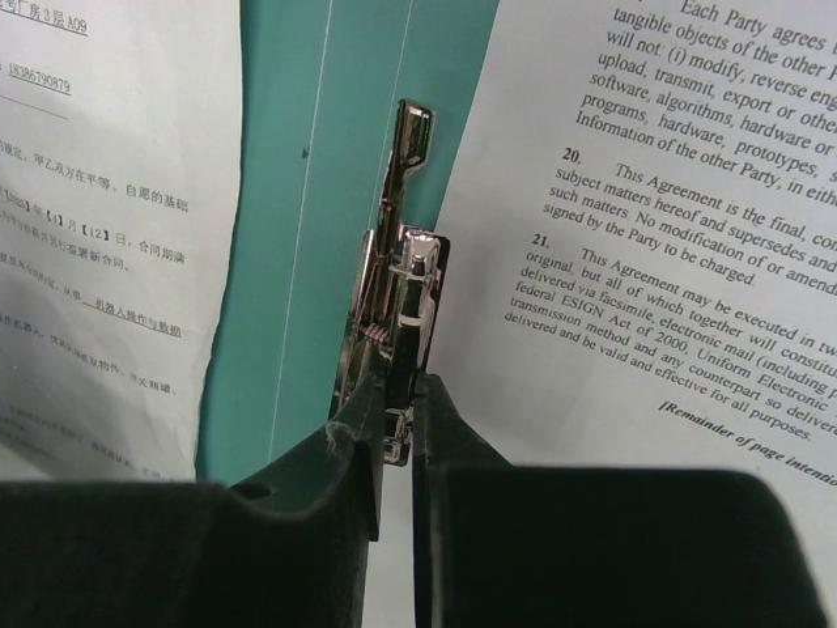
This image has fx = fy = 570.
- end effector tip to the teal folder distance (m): 0.09
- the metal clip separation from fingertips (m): 0.03
